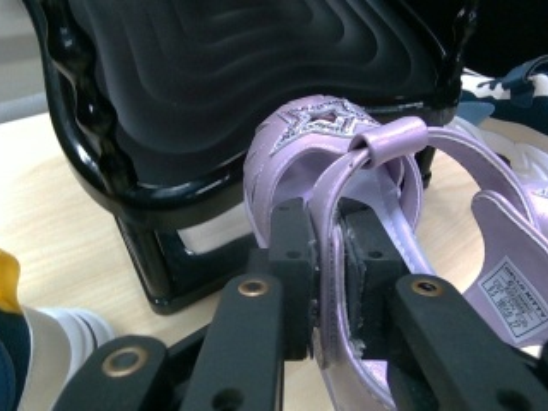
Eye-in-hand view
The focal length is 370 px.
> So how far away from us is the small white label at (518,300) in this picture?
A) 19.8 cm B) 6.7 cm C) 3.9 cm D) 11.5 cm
D
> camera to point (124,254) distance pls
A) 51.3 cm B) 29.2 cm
B
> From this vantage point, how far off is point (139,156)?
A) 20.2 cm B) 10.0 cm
A
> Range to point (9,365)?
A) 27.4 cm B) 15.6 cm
B
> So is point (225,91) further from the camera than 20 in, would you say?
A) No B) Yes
A
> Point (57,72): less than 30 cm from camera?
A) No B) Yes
B
